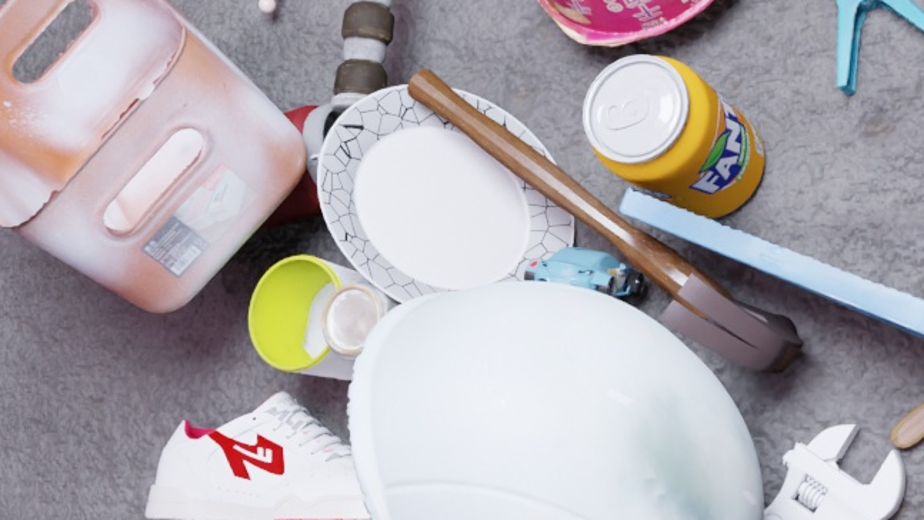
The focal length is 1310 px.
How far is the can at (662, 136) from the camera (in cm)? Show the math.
Edges: (598, 73), (746, 202)
Actual size across the view ≈ 12.6 cm
Size in pixels = √((746 - 598)² + (202 - 73)²) = 196 px
Distance from the camera = focal length · actual size / size in pixels = 1310 · 12.6 / 196 = 84.2 cm
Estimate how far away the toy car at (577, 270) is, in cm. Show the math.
Edges: (530, 264), (646, 288)
Actual size across the view ≈ 7.8 cm
Size in pixels = √((646 - 530)² + (288 - 264)²) = 118 px
Distance from the camera = focal length · actual size / size in pixels = 1310 · 7.8 / 118 = 86.6 cm
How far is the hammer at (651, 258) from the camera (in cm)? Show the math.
Edges: (407, 90), (794, 360)
Actual size across the view ≈ 31.0 cm
Size in pixels = √((794 - 407)² + (360 - 90)²) = 472 px
Distance from the camera = focal length · actual size / size in pixels = 1310 · 31.0 / 472 = 86.0 cm
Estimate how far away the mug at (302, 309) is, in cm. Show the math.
Edges: (311, 254), (291, 373)
Actual size across the view ≈ 8.9 cm
Size in pixels = √((311 - 291)² + (373 - 254)²) = 121 px
Distance from the camera = focal length · actual size / size in pixels = 1310 · 8.9 / 121 = 96.4 cm
